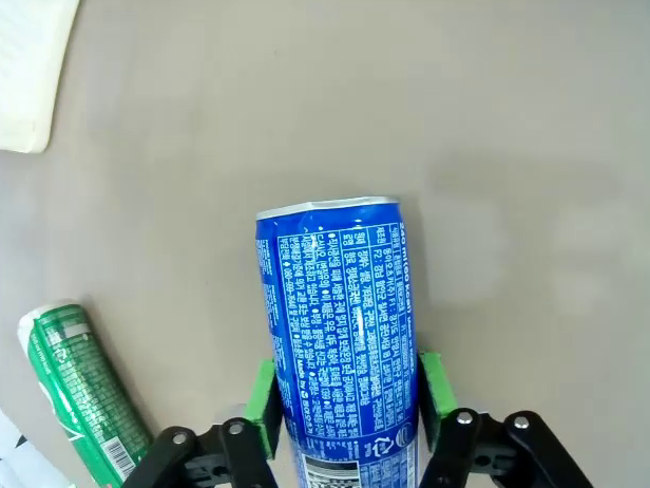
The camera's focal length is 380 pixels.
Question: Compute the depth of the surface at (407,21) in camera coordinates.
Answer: Approximately 13.4 centimeters.

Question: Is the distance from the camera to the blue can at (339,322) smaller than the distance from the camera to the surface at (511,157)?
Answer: Yes.

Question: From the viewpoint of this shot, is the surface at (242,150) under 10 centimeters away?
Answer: No.

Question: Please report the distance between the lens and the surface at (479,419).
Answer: Approximately 9.6 centimeters.

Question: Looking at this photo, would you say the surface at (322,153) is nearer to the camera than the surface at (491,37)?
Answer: No.

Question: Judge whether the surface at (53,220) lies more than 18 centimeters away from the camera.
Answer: Yes.

